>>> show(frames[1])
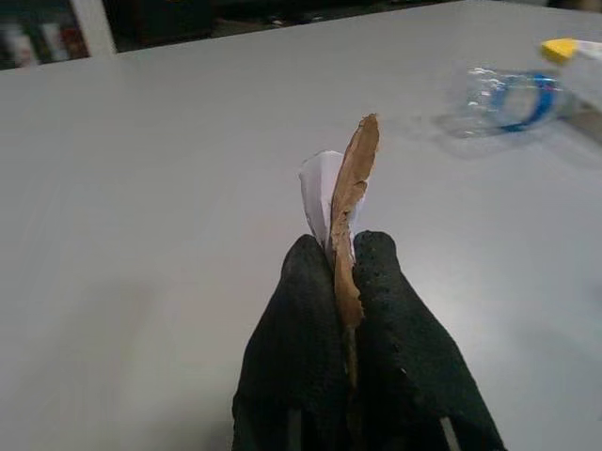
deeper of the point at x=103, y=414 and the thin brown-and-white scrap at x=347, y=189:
The point at x=103, y=414.
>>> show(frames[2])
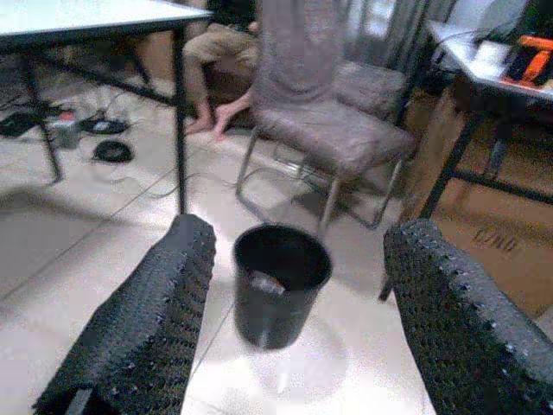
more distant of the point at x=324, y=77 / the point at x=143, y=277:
The point at x=324, y=77.
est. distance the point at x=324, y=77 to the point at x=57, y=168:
1.09 m.
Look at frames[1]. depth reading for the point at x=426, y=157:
0.34 m.
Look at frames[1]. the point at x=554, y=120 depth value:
0.41 m.
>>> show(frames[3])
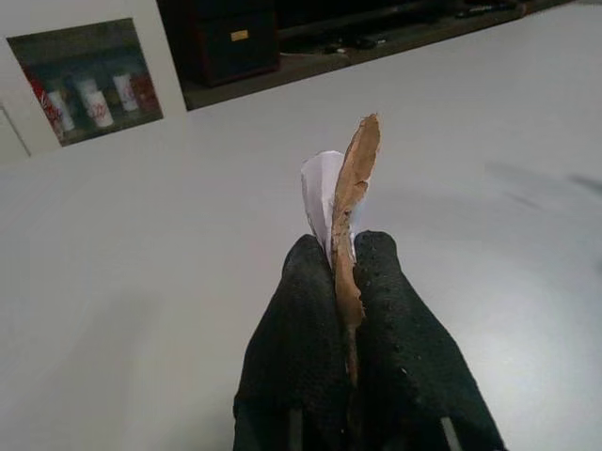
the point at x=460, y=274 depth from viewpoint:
0.24 m.
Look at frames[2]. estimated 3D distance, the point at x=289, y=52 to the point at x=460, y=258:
1.18 m.
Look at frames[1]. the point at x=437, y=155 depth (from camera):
0.34 m.
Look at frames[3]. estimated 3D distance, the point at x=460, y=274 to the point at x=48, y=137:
0.94 m.
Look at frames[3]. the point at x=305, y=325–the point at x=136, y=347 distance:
0.19 m.
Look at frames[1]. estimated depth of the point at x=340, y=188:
0.09 m.
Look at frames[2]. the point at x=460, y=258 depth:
0.08 m.
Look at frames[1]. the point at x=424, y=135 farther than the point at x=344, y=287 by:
0.30 m.
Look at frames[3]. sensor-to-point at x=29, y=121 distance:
0.83 m.
